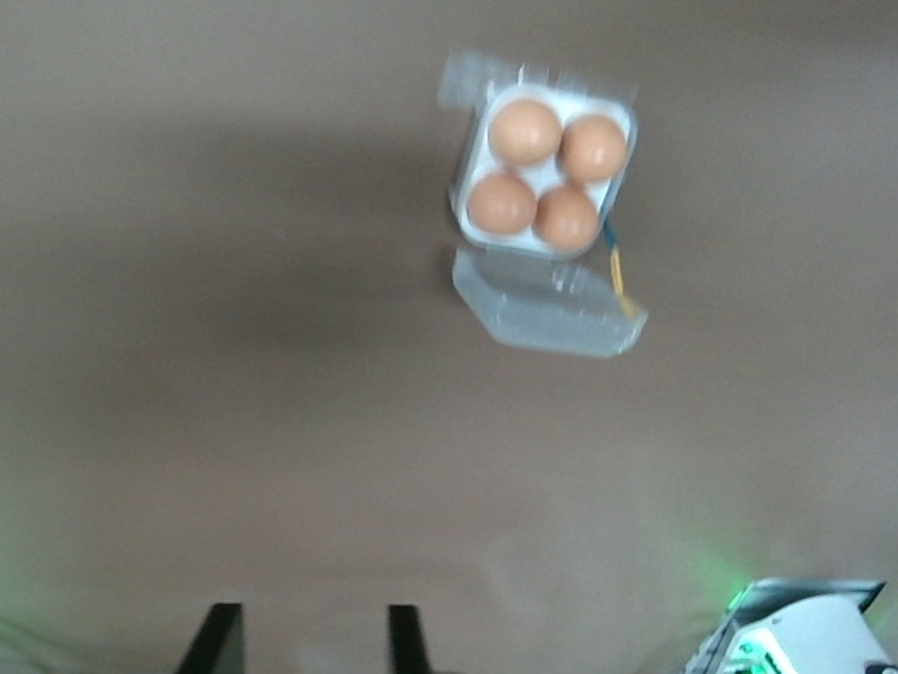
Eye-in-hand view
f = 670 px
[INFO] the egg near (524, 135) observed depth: 0.401 m.
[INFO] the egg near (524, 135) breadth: 0.043 m.
